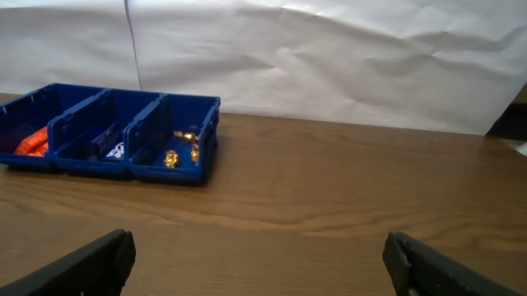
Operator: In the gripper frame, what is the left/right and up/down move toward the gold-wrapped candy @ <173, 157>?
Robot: left by 5.7 inches, down by 5.3 inches
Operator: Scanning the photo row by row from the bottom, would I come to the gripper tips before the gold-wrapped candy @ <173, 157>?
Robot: yes
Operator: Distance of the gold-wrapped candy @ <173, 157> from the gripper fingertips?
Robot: 13.8 inches
